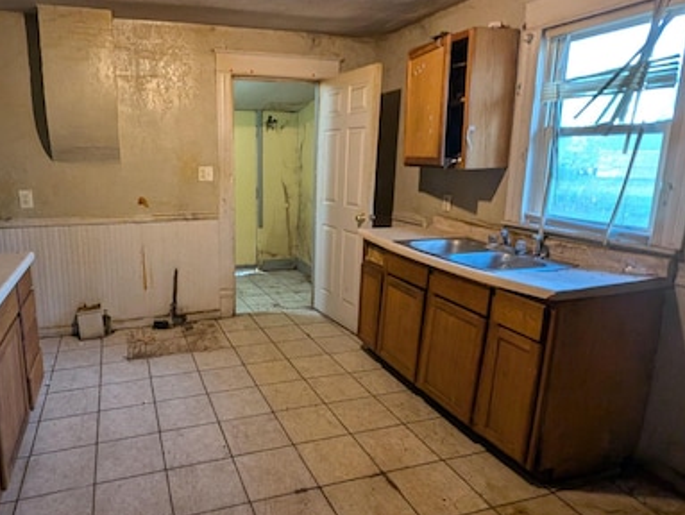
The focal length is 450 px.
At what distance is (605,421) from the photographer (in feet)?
7.20

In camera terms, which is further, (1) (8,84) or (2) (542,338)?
(1) (8,84)

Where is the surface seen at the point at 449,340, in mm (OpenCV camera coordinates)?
(502, 421, 2460)

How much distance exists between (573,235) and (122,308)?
3009 millimetres

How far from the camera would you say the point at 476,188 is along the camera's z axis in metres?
3.03

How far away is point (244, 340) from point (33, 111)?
2.21 m

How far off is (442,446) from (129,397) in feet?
5.51

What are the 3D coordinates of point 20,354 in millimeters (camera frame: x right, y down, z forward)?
(-1514, 458, 1879)

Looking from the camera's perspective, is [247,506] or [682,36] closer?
[247,506]

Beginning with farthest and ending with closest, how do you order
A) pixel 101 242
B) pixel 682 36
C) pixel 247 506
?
pixel 101 242 → pixel 682 36 → pixel 247 506

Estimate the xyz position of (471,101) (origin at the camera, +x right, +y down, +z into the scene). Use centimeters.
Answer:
(65, -85, 265)

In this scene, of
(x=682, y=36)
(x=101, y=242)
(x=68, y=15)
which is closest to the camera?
(x=682, y=36)

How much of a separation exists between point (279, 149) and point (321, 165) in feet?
5.73

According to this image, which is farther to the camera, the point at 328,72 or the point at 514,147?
the point at 328,72

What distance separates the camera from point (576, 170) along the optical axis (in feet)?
8.39

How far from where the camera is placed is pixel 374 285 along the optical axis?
10.1 feet

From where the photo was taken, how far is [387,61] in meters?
3.77

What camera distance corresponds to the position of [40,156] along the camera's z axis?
2870 mm

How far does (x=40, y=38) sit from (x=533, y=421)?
3494 mm

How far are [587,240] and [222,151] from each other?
2433 mm

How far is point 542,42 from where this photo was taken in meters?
2.58

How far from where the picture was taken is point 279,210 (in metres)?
5.49

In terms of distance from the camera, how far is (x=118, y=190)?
3.15 m
